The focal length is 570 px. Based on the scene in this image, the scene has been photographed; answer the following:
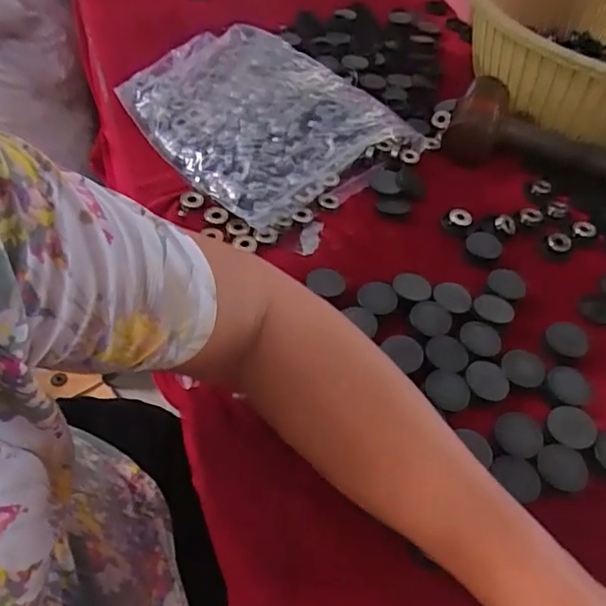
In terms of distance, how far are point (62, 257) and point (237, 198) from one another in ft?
0.99

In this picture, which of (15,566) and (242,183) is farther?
(242,183)

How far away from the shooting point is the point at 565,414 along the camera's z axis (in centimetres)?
41.0

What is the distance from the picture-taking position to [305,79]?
63.8 centimetres

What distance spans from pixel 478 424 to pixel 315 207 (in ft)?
0.83

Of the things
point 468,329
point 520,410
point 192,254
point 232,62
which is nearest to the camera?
point 192,254

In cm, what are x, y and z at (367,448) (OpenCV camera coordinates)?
(3.3, 7.4, 28.9)

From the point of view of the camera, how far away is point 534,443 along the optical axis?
1.288ft

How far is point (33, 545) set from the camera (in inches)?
11.01

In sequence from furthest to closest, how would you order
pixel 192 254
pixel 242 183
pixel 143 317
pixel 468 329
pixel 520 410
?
1. pixel 242 183
2. pixel 468 329
3. pixel 520 410
4. pixel 192 254
5. pixel 143 317

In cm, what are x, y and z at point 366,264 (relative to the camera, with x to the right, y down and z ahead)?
(5.6, -3.4, 49.9)

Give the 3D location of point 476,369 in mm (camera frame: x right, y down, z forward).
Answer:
(131, 50, 429)

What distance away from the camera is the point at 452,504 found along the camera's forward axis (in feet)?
0.83

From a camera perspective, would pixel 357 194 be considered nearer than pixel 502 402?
No

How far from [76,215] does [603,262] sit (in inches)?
18.62

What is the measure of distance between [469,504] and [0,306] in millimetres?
213

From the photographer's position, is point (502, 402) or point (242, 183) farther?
point (242, 183)

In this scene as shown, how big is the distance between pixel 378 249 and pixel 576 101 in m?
0.26

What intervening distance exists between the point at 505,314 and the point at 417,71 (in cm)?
40.7

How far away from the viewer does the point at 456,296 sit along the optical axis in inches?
18.62

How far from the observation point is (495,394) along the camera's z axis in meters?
0.42

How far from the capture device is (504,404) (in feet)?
1.35

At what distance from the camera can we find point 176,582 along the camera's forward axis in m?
0.49
